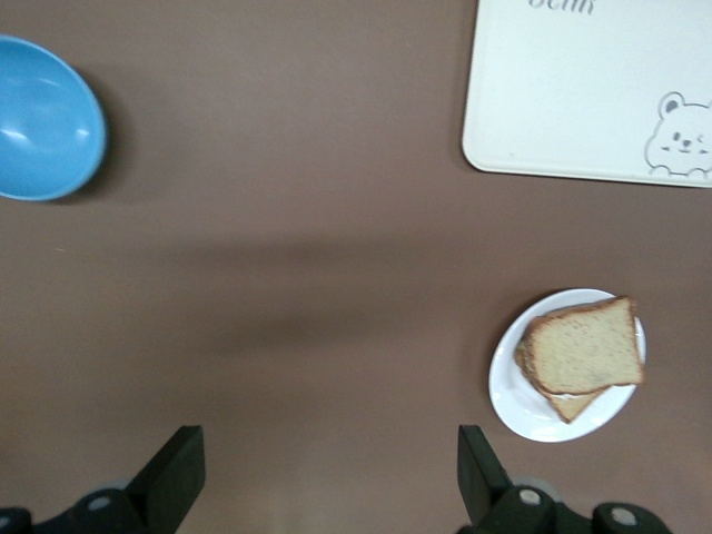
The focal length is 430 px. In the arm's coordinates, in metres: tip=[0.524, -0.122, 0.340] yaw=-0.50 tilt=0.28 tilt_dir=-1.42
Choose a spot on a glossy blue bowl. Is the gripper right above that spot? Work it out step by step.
Glossy blue bowl: pixel (52, 127)
Where the gripper would land: (297, 236)
Error right in the image ≈ -0.230 m
Error up in the image ≈ 0.122 m
Image right, in the arm's axes = (cos(yaw), sin(yaw)) = (cos(-0.50), sin(-0.50)) = (0.878, -0.479)
Image up, in the arm's axes = (-sin(yaw), cos(yaw)) = (0.479, 0.878)
Move = error right × image right + error up × image up = -0.230 × (0.878, -0.479) + 0.122 × (0.479, 0.878) = (-0.144, 0.217) m
Target = tip + move = (0.524, -0.122) + (-0.144, 0.217) = (0.380, 0.095) m
Distance to move = √((-0.144)² + 0.217²) = 0.260 m
Lined up (within 0.02 m)? 0.260 ≥ 0.02, so no
